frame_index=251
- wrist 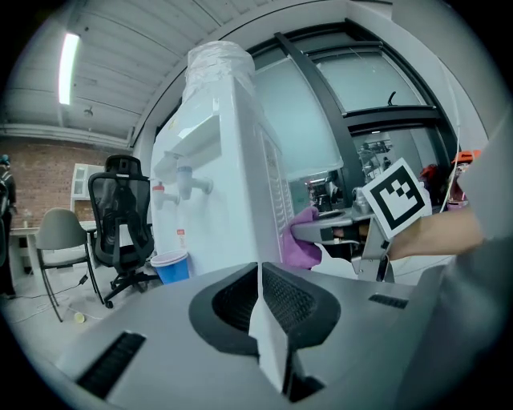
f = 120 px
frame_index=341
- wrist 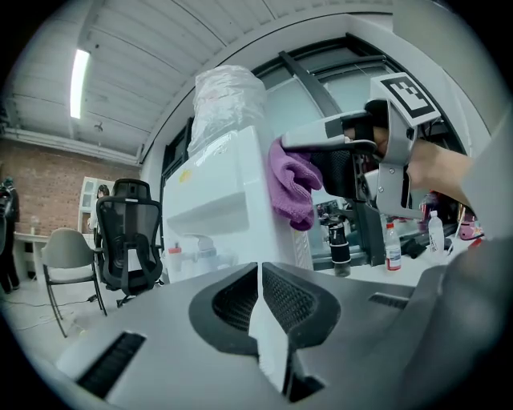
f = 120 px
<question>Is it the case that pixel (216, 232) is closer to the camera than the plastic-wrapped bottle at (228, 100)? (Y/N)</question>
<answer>Y</answer>
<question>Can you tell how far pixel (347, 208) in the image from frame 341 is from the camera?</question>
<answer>65.6 centimetres</answer>
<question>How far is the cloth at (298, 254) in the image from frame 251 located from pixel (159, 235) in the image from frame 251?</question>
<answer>32.0 centimetres</answer>
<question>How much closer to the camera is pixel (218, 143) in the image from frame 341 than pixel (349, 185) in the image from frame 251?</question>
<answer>39.5 centimetres</answer>
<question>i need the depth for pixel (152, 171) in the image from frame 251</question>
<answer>24.9 centimetres</answer>
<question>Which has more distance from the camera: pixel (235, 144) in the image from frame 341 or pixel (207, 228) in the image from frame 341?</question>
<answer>pixel (207, 228) in the image from frame 341</answer>
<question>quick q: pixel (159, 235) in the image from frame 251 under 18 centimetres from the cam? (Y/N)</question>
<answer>N</answer>
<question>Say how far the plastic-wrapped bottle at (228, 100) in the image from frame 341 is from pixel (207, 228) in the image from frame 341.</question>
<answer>33.1 centimetres</answer>
